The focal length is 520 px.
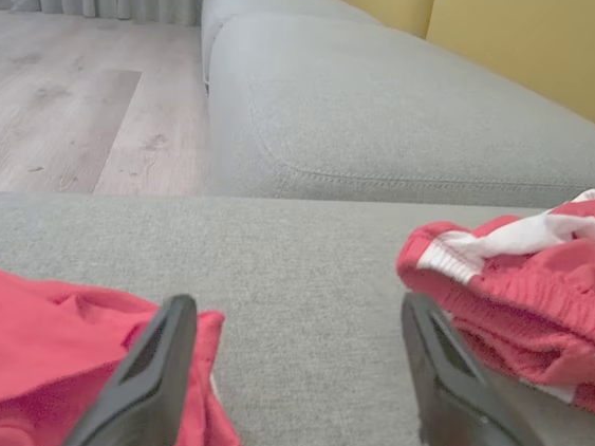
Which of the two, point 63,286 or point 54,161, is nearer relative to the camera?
point 63,286

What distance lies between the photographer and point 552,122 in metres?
0.71

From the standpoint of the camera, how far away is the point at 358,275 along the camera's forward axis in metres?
0.26

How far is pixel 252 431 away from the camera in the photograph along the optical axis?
167 millimetres

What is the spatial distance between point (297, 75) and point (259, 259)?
547mm

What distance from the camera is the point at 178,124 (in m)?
1.62

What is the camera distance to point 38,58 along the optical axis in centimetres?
214.4

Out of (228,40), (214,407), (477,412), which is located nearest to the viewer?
(477,412)

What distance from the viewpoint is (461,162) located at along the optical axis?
0.57 m

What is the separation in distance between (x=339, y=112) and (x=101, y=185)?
0.74 m

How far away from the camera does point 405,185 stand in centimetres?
53.9

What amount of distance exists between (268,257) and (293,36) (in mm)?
864

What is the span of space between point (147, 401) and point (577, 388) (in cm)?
18.0

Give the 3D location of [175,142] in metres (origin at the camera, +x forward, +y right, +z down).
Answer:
(1.484, -0.340, -0.224)

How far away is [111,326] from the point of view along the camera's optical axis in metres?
0.17

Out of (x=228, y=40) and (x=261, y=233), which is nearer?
(x=261, y=233)

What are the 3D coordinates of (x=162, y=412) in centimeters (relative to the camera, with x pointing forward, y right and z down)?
(7.6, -2.0, 2.9)

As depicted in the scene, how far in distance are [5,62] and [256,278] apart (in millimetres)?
2208

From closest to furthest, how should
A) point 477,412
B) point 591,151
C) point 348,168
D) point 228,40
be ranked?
point 477,412 → point 348,168 → point 591,151 → point 228,40

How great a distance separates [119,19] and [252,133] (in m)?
2.98

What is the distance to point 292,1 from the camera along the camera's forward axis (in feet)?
5.89

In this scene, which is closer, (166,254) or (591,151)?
(166,254)

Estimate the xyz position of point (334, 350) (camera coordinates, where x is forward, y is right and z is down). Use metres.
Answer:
(0.208, 0.015, 0.052)
